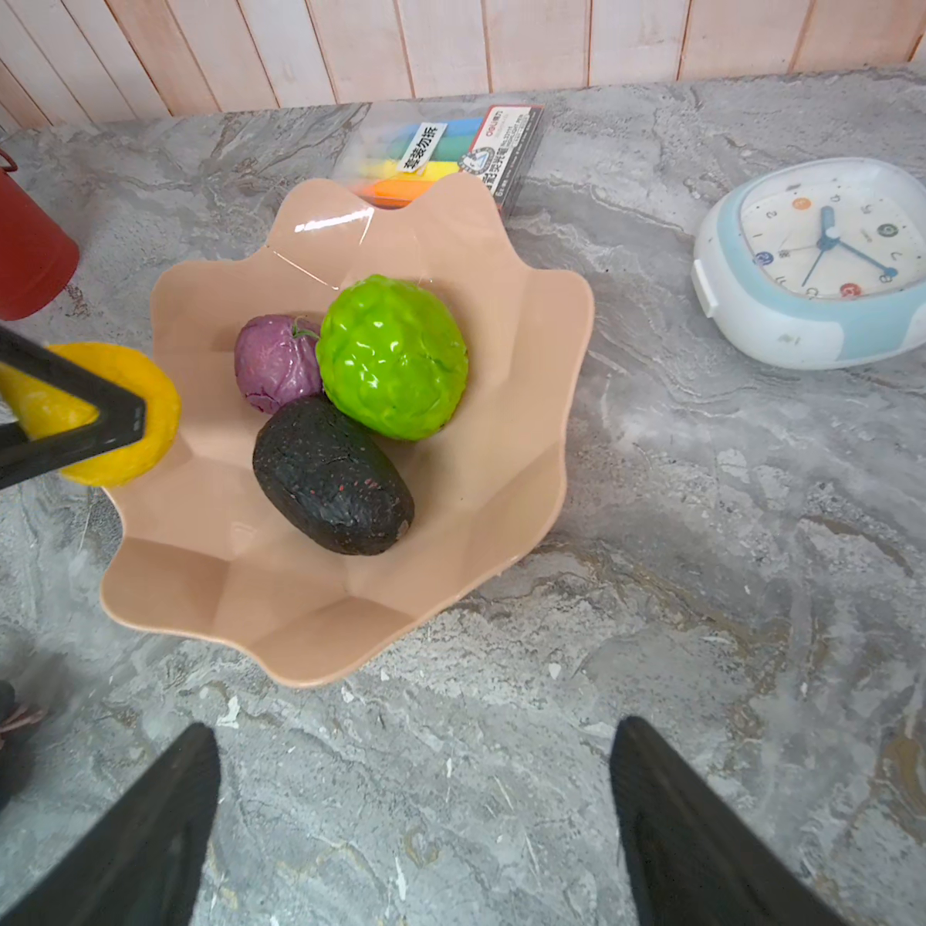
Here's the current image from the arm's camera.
(1) After a horizontal flip (left swapped with right), which half of the image would the purple fruit located at (277, 371) be in, left or right?
Solution: Right
(2) Sorting the yellow lemon-like fruit located at (51, 413) and the purple fruit located at (277, 371) by pixel x in ascending order, which comes first, the yellow lemon-like fruit located at (51, 413) or the purple fruit located at (277, 371)?
Solution: The yellow lemon-like fruit
(3) Which of the yellow lemon-like fruit located at (51, 413) or the purple fruit located at (277, 371) could a straight wire from the camera reach using the shorter length?
Solution: The yellow lemon-like fruit
(4) To push the yellow lemon-like fruit located at (51, 413) away from the dark bumpy avocado, which side of the yellow lemon-like fruit located at (51, 413) does my hand go on, right or left, from the camera's view?
Solution: Right
